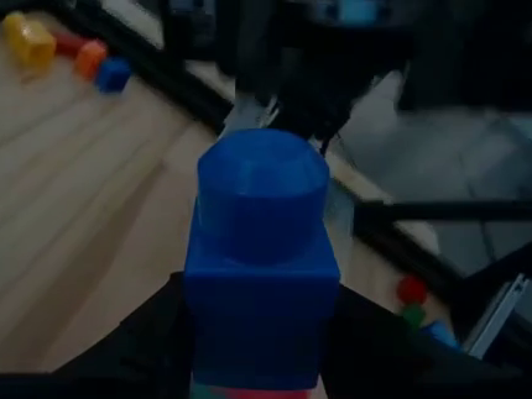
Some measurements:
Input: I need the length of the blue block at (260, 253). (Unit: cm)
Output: Around 6.1 cm long.
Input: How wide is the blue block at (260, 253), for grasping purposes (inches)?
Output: That'd be about 1.2 in.
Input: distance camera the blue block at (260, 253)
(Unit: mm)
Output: The depth is 80 mm.
